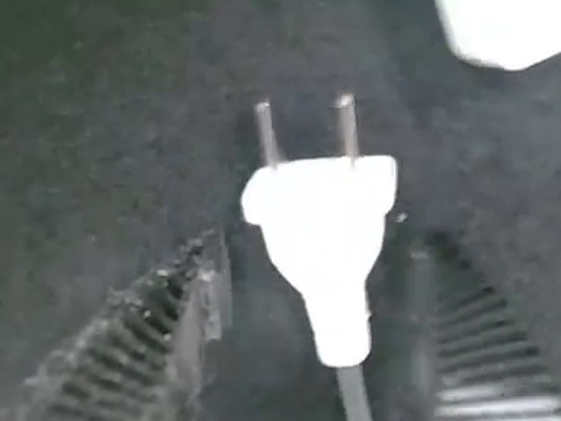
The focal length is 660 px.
Give me the depth of the white two-prong plug located at (320, 211). 107 mm.
How far back from the lens is the spot at (521, 58)? 95 mm.
Tell me the distance from the viewpoint to the spot at (346, 203). 106 mm.
Looking at this photo, what's the depth of the spot at (224, 97)? 109 mm.
In this picture, how far from the camera is the spot at (470, 82)? 116 mm.
The spot at (249, 366) — depth? 128 mm.
i need the depth for the spot at (284, 35) 107 mm.
